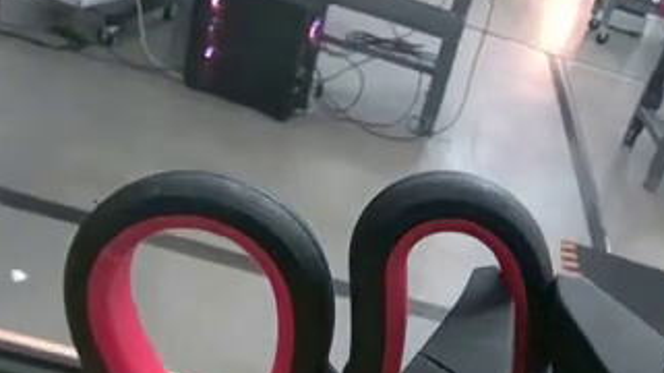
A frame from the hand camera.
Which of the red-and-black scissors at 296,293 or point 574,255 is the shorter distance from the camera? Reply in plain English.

Going with the red-and-black scissors at 296,293.

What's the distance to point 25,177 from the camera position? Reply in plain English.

I'd say 6.9 feet.

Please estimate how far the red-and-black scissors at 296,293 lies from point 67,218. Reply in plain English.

About 6.5 feet, straight-line.

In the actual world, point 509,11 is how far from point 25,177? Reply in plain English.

Roughly 11.8 feet.

